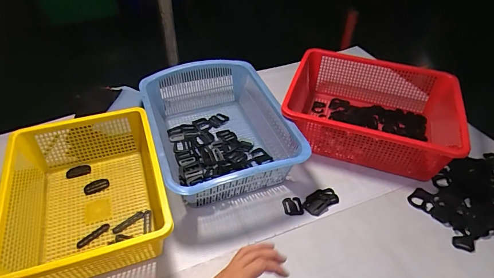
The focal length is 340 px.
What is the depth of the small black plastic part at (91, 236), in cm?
57.4
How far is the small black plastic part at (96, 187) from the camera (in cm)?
64.2
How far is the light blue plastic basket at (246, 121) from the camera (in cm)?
70.3
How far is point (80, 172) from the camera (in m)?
0.665
